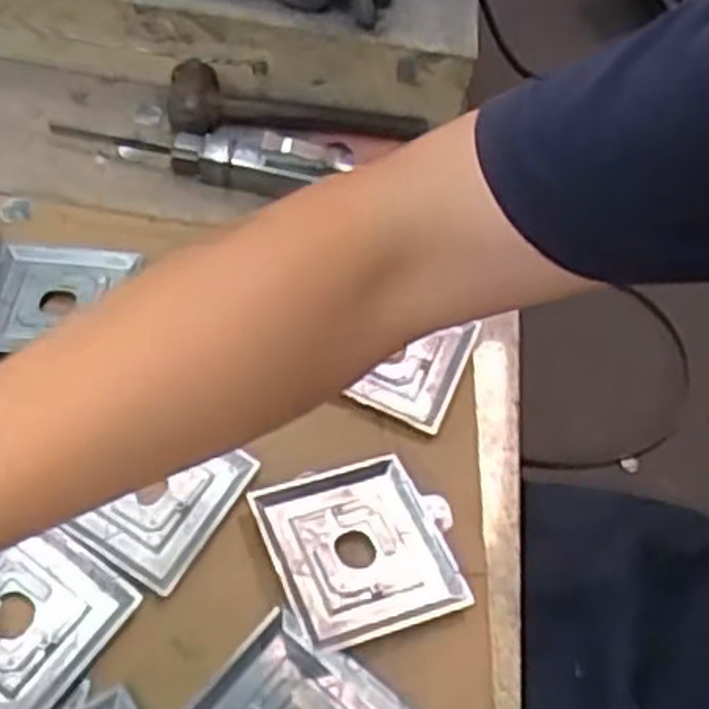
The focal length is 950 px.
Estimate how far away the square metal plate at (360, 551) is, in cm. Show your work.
Opposite edges: (277, 576), (450, 517)
Actual size ≈ 9.5 cm
Apparent size = √((450 − 277)² + (576 − 517)²) = 183 px
Depth = focal length × actual size / apparent size = 950 × 9.5 / 183 = 49.3 cm
